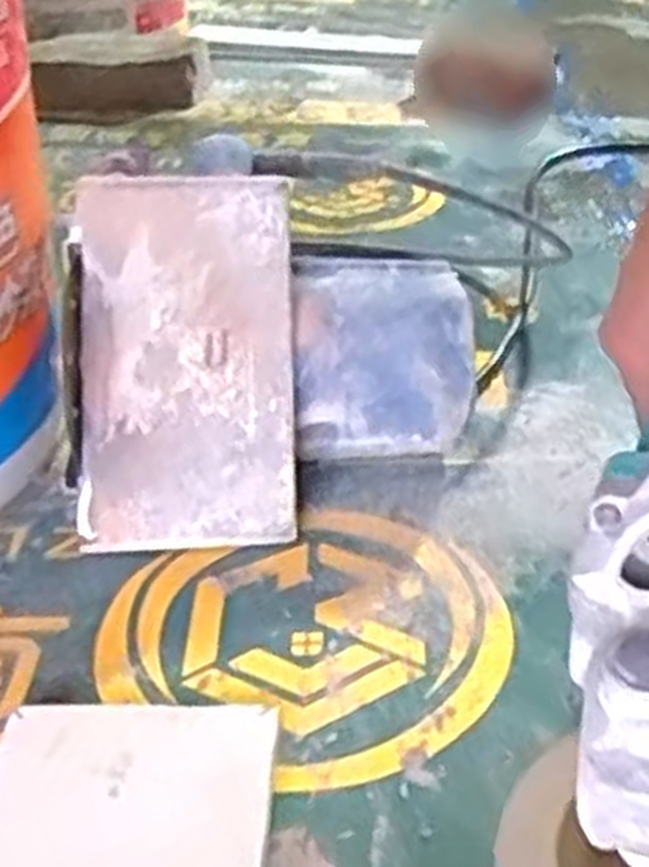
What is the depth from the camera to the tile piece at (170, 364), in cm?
51.5
